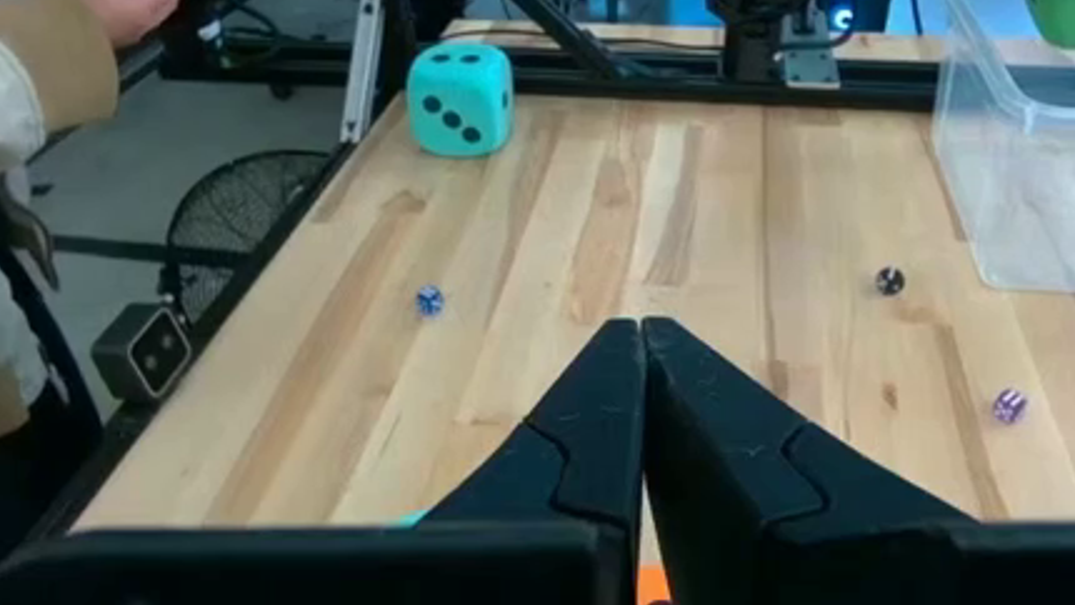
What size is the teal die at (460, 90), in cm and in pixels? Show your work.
Physical size ≈ 10.0 cm
Edge pixels: (460, 43), (460, 156)
Apparent size = 156 - 43 = 113 px
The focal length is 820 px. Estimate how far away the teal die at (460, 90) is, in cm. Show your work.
Depth = focal length × physical size / apparent size = 820 × 10.0 / 113 = 72.6 cm
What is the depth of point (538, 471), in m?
0.066
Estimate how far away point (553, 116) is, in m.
0.792
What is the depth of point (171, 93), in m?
2.739
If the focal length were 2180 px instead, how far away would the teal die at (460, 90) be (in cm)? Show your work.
Depth = focal length × physical size / apparent size = 2180 × 10.0 / 113 = 192.9 cm
